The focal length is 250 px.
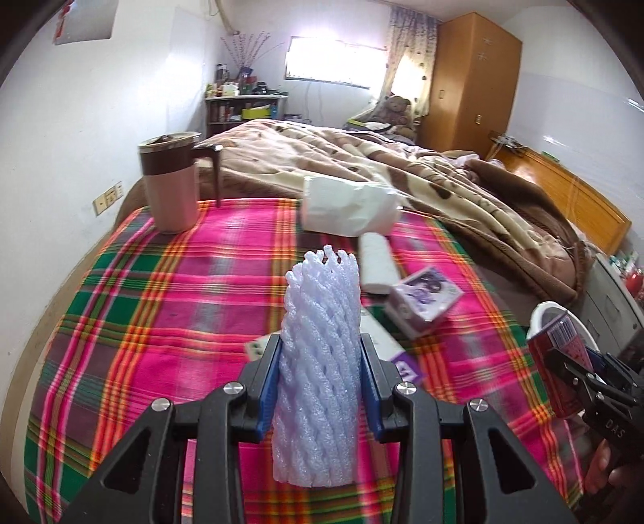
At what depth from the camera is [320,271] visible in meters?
0.120

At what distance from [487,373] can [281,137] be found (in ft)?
3.857

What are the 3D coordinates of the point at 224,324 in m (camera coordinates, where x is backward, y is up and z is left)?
(-0.213, -0.042, 0.086)

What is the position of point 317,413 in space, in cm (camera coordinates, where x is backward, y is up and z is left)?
(-8.0, -4.8, 0.0)

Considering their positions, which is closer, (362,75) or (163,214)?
(163,214)

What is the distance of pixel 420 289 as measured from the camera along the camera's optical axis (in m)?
0.228

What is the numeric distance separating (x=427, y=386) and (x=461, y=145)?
2.127 meters

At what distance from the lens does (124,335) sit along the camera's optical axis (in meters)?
0.179

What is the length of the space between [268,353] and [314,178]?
0.284m

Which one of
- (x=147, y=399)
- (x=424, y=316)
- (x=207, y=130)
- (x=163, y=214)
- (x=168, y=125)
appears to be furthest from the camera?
(x=207, y=130)

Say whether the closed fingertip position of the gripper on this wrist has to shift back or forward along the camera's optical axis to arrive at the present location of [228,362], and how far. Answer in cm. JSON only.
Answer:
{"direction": "forward", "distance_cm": 5.6}

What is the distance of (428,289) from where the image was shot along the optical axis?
23.0 centimetres

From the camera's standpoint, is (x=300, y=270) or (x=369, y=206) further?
(x=369, y=206)

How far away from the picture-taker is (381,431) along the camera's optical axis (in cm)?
6.4

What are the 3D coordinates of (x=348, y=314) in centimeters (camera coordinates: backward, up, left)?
(-10.9, -1.6, -1.3)

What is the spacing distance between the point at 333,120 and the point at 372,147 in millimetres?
1614

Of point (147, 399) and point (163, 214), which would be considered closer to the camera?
point (147, 399)

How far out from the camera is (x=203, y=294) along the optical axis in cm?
23.4

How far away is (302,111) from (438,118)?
134.8 centimetres

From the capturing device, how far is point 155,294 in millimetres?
223

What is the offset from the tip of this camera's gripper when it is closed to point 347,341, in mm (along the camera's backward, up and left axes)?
(30, 9, -12)

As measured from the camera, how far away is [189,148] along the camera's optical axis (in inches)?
9.99

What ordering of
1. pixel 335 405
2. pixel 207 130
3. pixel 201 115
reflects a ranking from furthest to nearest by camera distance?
pixel 207 130, pixel 201 115, pixel 335 405

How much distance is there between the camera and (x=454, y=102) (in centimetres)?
145.4

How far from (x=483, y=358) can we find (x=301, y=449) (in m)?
0.233

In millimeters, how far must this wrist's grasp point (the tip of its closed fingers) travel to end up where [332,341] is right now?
34

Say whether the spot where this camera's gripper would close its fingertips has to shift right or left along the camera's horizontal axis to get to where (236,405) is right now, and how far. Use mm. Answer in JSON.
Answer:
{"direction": "left", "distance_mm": 27}
